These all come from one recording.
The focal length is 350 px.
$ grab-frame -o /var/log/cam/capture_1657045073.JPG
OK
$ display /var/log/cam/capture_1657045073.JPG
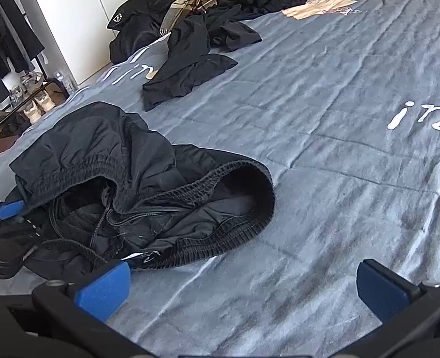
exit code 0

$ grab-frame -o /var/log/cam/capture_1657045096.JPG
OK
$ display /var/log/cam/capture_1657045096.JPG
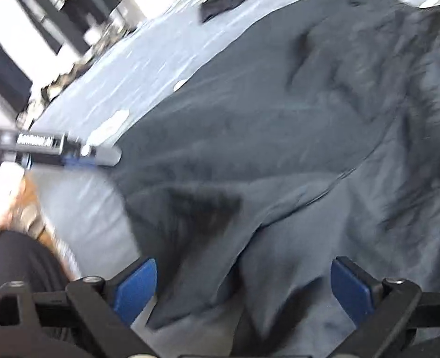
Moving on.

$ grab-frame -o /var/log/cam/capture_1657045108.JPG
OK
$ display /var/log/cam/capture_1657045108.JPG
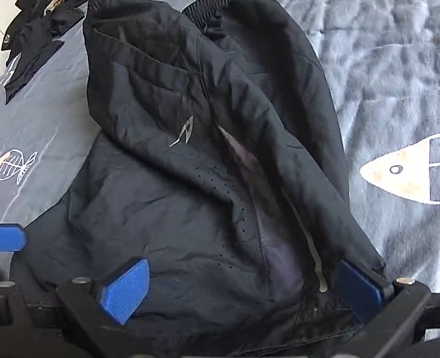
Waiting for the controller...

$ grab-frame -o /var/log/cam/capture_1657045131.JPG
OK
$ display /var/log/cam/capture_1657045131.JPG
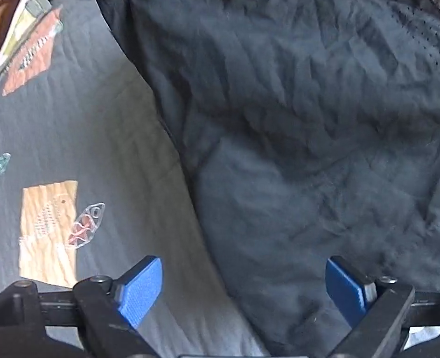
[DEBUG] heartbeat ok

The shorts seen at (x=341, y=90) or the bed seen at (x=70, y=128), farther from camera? bed
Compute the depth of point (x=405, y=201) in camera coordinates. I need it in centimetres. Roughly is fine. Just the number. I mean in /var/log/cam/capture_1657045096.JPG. 18
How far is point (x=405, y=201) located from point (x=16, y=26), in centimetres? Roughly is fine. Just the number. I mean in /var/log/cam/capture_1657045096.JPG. 240
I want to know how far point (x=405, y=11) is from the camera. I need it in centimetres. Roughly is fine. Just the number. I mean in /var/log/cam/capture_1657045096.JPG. 30
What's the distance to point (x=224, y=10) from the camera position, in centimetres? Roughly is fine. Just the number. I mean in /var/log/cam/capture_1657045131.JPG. 24
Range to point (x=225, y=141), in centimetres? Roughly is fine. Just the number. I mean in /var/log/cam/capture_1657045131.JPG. 23
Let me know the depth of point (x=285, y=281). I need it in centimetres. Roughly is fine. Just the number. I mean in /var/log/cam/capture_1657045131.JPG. 21
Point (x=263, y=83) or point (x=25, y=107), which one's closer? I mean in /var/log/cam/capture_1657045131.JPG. point (x=263, y=83)
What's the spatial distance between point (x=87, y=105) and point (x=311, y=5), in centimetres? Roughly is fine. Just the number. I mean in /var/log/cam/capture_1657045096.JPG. 42
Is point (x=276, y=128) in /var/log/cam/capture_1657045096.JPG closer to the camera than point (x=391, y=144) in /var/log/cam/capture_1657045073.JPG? yes
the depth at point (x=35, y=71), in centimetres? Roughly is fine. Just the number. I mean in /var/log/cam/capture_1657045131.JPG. 71
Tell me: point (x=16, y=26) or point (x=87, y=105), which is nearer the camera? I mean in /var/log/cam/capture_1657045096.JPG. point (x=87, y=105)
